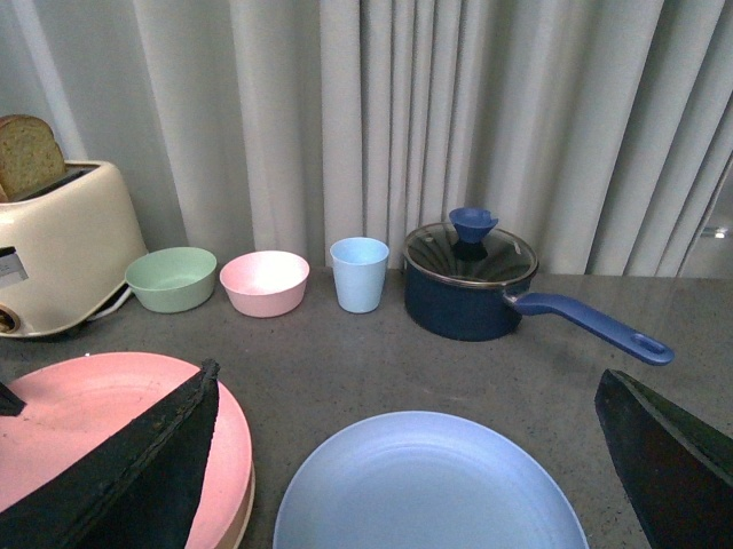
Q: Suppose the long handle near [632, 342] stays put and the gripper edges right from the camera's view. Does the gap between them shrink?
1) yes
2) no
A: 1
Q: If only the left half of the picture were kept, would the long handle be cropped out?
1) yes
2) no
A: 1
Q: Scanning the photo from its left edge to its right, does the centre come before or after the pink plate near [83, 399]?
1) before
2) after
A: 2
